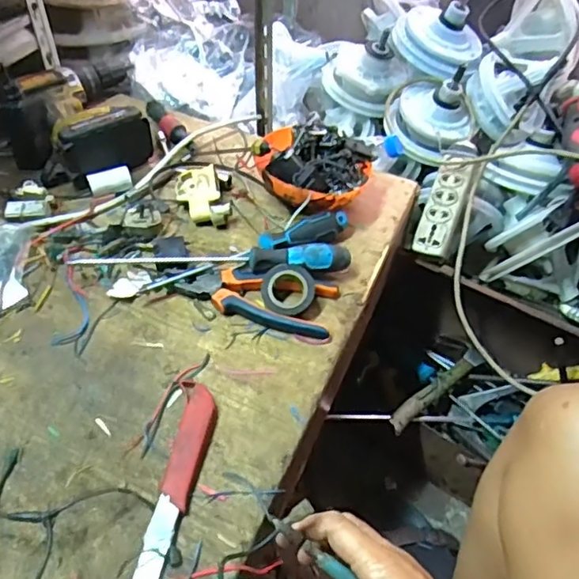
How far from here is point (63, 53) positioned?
102.8cm

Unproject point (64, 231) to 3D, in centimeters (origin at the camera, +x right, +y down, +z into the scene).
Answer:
(-26.9, -7.0, 69.7)

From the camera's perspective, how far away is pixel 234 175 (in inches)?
29.91

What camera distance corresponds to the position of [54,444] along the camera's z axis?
533mm

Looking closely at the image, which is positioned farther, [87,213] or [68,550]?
[87,213]

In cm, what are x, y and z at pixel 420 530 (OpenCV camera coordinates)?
(17.8, 32.7, 79.0)

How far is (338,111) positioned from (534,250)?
1.305 feet

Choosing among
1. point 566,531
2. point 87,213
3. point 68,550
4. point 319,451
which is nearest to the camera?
point 566,531

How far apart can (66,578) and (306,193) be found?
0.450 meters

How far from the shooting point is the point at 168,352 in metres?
0.598

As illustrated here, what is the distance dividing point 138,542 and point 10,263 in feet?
1.131

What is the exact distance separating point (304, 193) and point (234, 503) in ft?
1.153

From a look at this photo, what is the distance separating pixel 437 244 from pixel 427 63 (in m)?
0.297

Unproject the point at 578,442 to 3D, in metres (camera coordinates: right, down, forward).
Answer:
(0.197, 0.104, 0.397)

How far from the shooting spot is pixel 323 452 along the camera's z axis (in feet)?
2.715

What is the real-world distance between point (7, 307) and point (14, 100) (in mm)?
271

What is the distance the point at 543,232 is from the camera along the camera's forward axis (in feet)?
2.466

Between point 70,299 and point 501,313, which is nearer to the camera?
point 70,299

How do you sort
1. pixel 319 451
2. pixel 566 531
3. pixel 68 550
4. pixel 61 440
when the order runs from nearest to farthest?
pixel 566 531 → pixel 68 550 → pixel 61 440 → pixel 319 451

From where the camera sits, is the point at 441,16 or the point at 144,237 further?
the point at 441,16

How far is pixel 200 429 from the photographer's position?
52.6 centimetres

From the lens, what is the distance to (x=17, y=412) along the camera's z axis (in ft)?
1.807

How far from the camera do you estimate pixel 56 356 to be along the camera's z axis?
1.929ft
